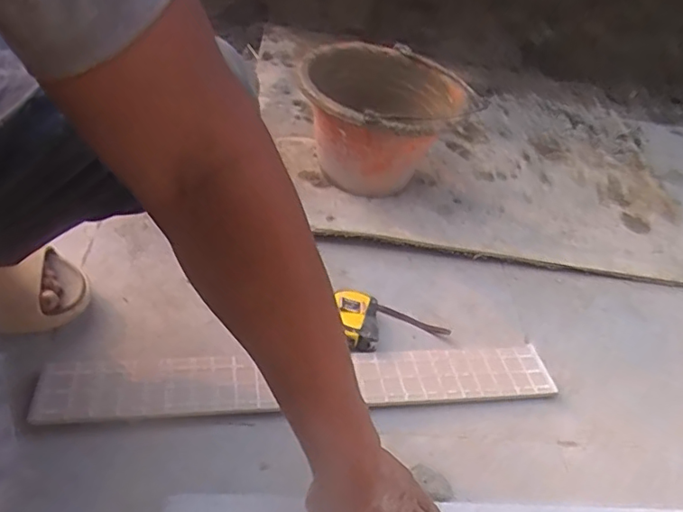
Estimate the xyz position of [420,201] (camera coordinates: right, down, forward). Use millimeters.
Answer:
(128, -88, 891)

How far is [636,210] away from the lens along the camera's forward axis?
0.99 m

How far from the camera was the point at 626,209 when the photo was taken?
99.2cm

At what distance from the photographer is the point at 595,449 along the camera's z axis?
2.116 ft

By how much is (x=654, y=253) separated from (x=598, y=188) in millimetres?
172

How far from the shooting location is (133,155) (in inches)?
10.69

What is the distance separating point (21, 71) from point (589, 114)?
110.8 centimetres

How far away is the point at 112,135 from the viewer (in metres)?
0.27

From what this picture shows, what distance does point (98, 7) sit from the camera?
0.23m

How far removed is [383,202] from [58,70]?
64.4 centimetres

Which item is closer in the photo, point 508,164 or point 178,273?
point 178,273

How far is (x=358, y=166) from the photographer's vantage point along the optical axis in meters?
0.83

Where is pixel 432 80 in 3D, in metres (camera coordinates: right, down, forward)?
(0.143, -0.276, 0.872)

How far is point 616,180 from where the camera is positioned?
104.3 centimetres

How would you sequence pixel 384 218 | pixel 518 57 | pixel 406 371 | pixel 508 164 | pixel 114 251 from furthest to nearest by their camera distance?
pixel 518 57 → pixel 508 164 → pixel 384 218 → pixel 114 251 → pixel 406 371

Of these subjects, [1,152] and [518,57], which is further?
[518,57]

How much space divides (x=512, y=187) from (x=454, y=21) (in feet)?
1.41

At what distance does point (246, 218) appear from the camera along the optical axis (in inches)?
11.59

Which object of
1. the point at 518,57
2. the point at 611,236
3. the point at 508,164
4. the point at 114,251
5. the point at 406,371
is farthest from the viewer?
the point at 518,57

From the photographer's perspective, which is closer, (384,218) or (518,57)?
(384,218)

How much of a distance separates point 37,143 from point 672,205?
40.94 inches

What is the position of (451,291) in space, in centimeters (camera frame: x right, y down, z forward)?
(15.7, 5.1, 79.1)

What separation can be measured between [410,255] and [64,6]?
0.63 metres
